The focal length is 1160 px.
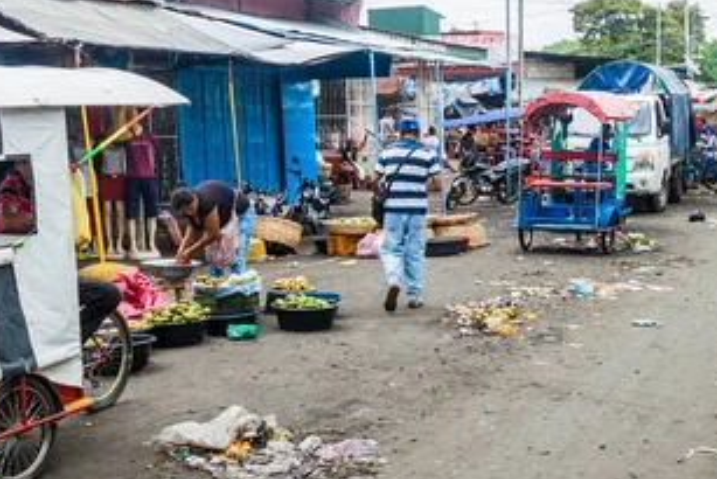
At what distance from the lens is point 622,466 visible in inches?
250

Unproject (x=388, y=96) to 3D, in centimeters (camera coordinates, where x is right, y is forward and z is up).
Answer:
(90, 3372, 409)

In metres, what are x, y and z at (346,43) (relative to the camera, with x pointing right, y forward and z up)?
(-0.17, 18.62, 3.10)

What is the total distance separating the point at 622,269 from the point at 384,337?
198 inches

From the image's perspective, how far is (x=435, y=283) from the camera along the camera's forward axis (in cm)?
1314

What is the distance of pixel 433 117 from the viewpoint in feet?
109

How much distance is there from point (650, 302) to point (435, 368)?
3.73 meters

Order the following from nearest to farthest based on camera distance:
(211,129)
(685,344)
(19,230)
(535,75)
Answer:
(19,230)
(685,344)
(211,129)
(535,75)

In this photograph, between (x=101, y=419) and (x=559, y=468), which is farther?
(x=101, y=419)

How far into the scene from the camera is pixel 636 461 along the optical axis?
643cm

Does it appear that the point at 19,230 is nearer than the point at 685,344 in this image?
Yes

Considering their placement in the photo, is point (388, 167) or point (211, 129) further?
point (211, 129)

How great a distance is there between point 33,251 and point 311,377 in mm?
2889

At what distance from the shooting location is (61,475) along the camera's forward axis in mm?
6429

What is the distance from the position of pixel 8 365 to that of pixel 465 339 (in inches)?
186

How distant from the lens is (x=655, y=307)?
449 inches

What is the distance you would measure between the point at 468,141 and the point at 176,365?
69.8ft

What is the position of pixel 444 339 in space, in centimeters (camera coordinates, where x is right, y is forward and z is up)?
(75, 991, -87)

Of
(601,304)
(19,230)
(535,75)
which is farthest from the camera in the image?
(535,75)

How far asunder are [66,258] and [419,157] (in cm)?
534

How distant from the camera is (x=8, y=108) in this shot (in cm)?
596

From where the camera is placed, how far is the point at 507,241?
679 inches

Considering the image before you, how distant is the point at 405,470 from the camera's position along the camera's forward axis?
636 centimetres
